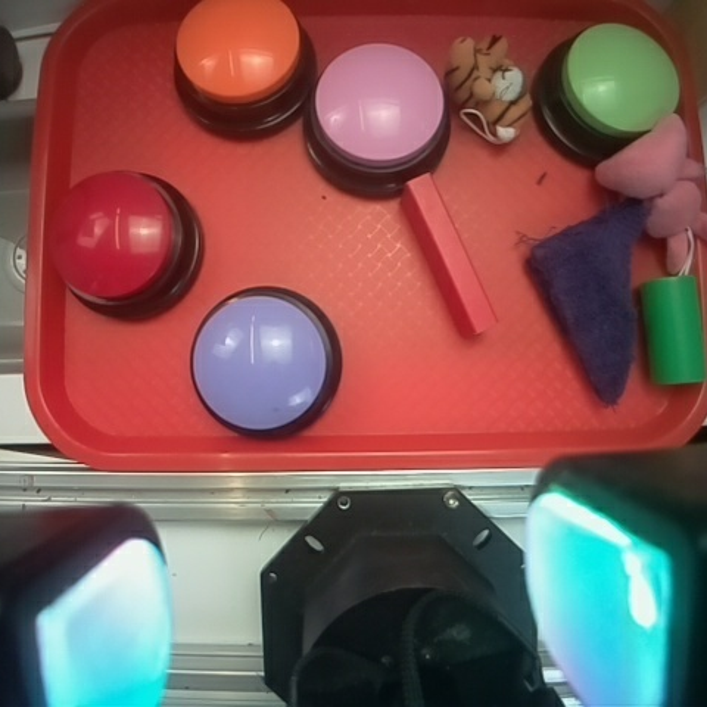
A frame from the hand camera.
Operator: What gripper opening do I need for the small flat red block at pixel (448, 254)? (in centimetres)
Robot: 2.1 cm wide.
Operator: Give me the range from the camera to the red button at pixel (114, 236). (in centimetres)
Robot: The red button at pixel (114, 236) sits about 25.6 cm away.
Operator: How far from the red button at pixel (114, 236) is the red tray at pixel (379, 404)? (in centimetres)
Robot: Roughly 17.3 cm in a straight line.
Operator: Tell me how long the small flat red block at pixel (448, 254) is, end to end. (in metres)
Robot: close to 0.090 m
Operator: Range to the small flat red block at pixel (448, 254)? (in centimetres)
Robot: 26.0 cm from the camera.
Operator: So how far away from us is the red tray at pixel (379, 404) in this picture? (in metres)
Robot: The camera is 0.287 m from the red tray at pixel (379, 404).
